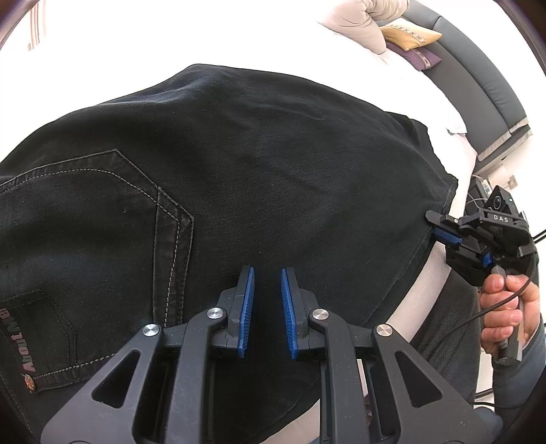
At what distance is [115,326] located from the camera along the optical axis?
0.086m

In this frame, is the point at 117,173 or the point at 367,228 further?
the point at 367,228

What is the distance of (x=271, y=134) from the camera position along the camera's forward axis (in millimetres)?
162

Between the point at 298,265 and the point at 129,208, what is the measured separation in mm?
117

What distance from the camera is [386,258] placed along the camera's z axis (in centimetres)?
17.2

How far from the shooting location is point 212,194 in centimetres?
13.4

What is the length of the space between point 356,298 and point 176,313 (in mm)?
135

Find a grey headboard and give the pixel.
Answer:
(478, 85)

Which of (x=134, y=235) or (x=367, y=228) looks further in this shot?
(x=367, y=228)

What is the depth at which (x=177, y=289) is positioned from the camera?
0.112m

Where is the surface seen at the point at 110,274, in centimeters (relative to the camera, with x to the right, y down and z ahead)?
(-9.0, 3.1, 9.4)

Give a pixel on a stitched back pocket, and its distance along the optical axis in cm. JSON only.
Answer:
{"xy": [102, 212], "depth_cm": 9.6}

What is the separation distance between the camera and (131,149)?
0.346 feet

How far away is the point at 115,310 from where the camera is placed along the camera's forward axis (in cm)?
8.9

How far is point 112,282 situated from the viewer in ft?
0.305

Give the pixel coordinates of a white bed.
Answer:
(420, 301)

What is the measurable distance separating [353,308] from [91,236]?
0.192 metres

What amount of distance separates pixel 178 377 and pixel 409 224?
0.753 feet

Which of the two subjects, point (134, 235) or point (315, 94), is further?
point (315, 94)

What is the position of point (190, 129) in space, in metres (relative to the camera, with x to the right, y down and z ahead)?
(-0.051, -0.059, 0.123)
